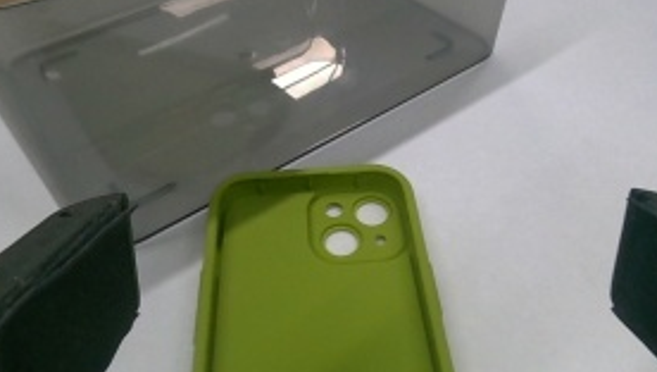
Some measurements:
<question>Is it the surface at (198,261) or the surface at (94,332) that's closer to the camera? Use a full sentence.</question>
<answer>Between the surface at (198,261) and the surface at (94,332), the one closer to the camera is the surface at (94,332).</answer>
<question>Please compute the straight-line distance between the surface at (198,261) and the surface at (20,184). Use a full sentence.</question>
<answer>Going straight from the surface at (198,261) to the surface at (20,184) covers 9.2 centimeters.</answer>
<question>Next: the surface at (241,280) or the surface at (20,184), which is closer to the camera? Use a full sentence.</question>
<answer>Of the surface at (241,280) and the surface at (20,184), nearest the camera position is the surface at (241,280).</answer>
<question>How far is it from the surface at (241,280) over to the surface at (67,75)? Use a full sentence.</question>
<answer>The estimated distance from the surface at (67,75) to the surface at (241,280) is 8.6 centimeters.</answer>
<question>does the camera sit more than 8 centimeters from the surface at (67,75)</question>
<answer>yep</answer>
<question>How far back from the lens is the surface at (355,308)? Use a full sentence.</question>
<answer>In camera coordinates, the surface at (355,308) has a depth of 17.2 centimeters.</answer>
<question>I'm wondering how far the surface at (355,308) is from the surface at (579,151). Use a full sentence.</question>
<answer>A straight line from the surface at (579,151) to the surface at (355,308) would be 12.5 centimeters long.</answer>
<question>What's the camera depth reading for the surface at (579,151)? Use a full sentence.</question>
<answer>The surface at (579,151) lies at roughly 22.4 centimeters from the camera.</answer>
